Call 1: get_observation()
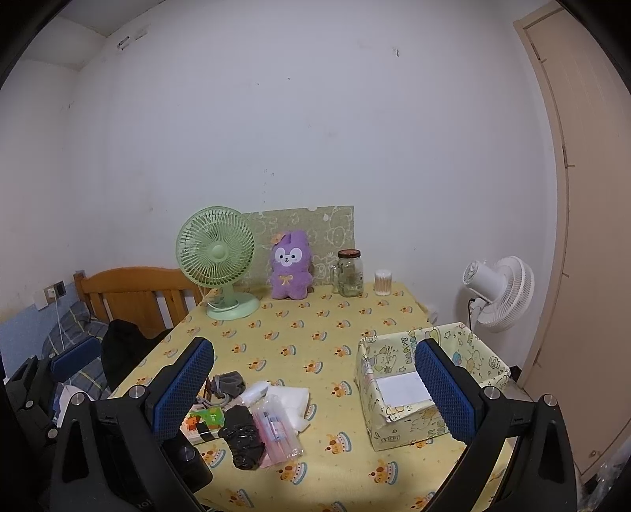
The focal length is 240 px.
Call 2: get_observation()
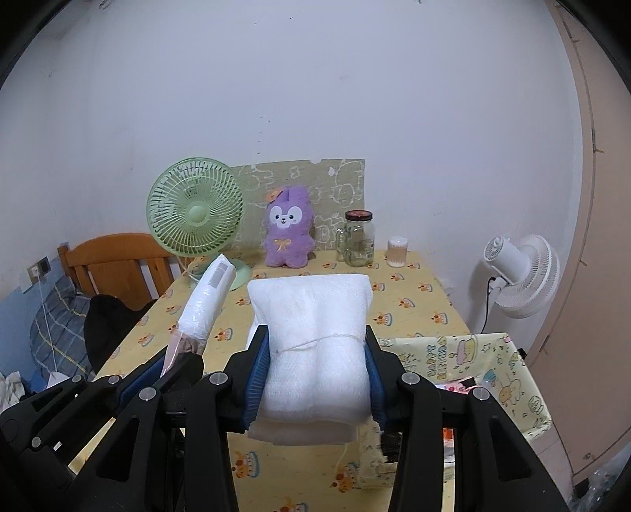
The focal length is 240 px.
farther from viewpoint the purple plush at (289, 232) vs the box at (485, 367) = The purple plush.
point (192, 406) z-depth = 6.1 cm.
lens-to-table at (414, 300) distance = 49.8 cm.
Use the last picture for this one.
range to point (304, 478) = 19.9 cm.
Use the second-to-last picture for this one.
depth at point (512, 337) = 93.6 cm.
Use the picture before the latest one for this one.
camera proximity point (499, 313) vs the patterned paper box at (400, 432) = The patterned paper box at (400, 432).
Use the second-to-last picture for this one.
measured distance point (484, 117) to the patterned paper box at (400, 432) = 108.9 cm.
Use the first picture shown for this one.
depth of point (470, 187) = 75.3 cm.
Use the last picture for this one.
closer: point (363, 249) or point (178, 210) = Point (178, 210).
